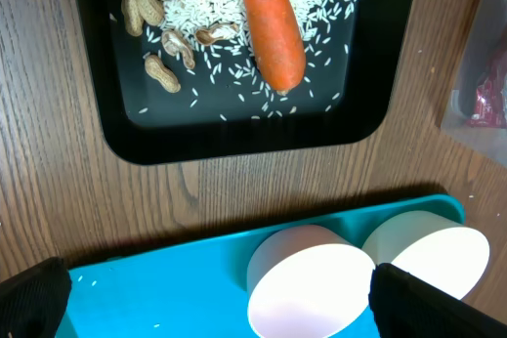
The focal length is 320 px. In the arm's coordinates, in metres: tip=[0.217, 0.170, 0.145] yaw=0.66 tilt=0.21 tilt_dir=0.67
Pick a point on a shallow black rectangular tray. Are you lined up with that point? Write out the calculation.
Shallow black rectangular tray: at (182, 134)
Going straight down, the gripper lands at: (175, 119)
Offset right in the picture: about 0.004 m
Offset up in the picture: about -0.009 m
Picture right, in the arm's axes = (cos(yaw), sin(yaw)) = (cos(0.66), sin(0.66)) = (0.790, 0.613)
Picture up, in the arm's axes = (-sin(yaw), cos(yaw)) = (-0.613, 0.790)
Move = offset right * picture right + offset up * picture up = 0.004 * (0.790, 0.613) + (-0.009) * (-0.613, 0.790) = (0.009, -0.005) m
Goal = tip + move = (0.217, 0.170) + (0.009, -0.005) = (0.226, 0.165) m
Length of the move = sqrt(0.009^2 + (-0.005)^2) = 0.010 m
Lined up (within 0.02 m)? 0.010 < 0.02, so yes
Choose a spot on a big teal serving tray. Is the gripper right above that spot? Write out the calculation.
Big teal serving tray: at (166, 292)
Going straight down, the gripper lands at: (175, 119)
Offset right in the picture: about -0.017 m
Offset up in the picture: about -0.170 m
Picture right, in the arm's axes = (cos(yaw), sin(yaw)) = (cos(0.66), sin(0.66)) = (0.790, 0.613)
Picture up, in the arm's axes = (-sin(yaw), cos(yaw)) = (-0.613, 0.790)
Move = offset right * picture right + offset up * picture up = -0.017 * (0.790, 0.613) + (-0.170) * (-0.613, 0.790) = (0.091, -0.145) m
Goal = tip + move = (0.217, 0.170) + (0.091, -0.145) = (0.308, 0.025) m
Length of the move = sqrt(0.091^2 + (-0.145)^2) = 0.171 m
Lined up (within 0.02 m)? 0.171 >= 0.02, so no
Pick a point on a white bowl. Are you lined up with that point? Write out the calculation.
White bowl: at (436, 248)
Going straight down, the gripper lands at: (175, 119)
Offset right in the picture: about 0.221 m
Offset up in the picture: about -0.117 m
Picture right, in the arm's axes = (cos(yaw), sin(yaw)) = (cos(0.66), sin(0.66)) = (0.790, 0.613)
Picture up, in the arm's axes = (-sin(yaw), cos(yaw)) = (-0.613, 0.790)
Move = offset right * picture right + offset up * picture up = 0.221 * (0.790, 0.613) + (-0.117) * (-0.613, 0.790) = (0.246, 0.043) m
Goal = tip + move = (0.217, 0.170) + (0.246, 0.043) = (0.463, 0.213) m
Length of the move = sqrt(0.246^2 + 0.043^2) = 0.250 m
Lined up (within 0.02 m)? 0.250 >= 0.02, so no
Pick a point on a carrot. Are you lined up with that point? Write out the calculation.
Carrot: at (274, 31)
Going straight down, the gripper lands at: (175, 119)
Offset right in the picture: about 0.059 m
Offset up in the picture: about 0.060 m
Picture right, in the arm's axes = (cos(yaw), sin(yaw)) = (cos(0.66), sin(0.66)) = (0.790, 0.613)
Picture up, in the arm's axes = (-sin(yaw), cos(yaw)) = (-0.613, 0.790)
Move = offset right * picture right + offset up * picture up = 0.059 * (0.790, 0.613) + 0.060 * (-0.613, 0.790) = (0.010, 0.084) m
Goal = tip + move = (0.217, 0.170) + (0.010, 0.084) = (0.227, 0.254) m
Length of the move = sqrt(0.010^2 + 0.084^2) = 0.085 m
Lined up (within 0.02 m)? 0.085 >= 0.02, so no
